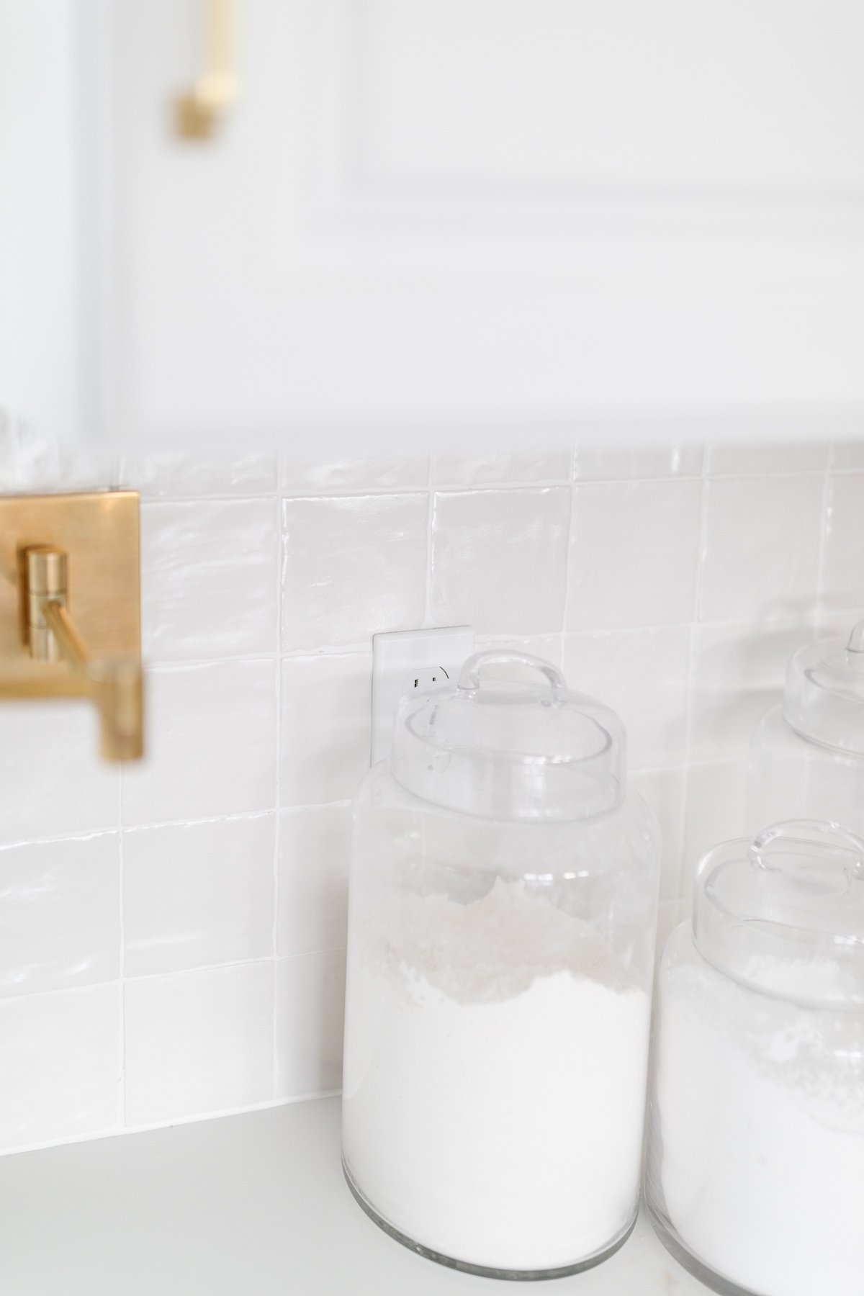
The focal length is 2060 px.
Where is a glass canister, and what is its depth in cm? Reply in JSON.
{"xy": [497, 978], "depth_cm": 103.5}
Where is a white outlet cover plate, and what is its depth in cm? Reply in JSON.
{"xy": [403, 669], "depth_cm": 116.2}
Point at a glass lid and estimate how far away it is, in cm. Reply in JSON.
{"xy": [509, 744], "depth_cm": 107.9}
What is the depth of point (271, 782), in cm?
115.6
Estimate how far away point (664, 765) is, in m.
1.255
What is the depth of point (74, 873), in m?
1.124
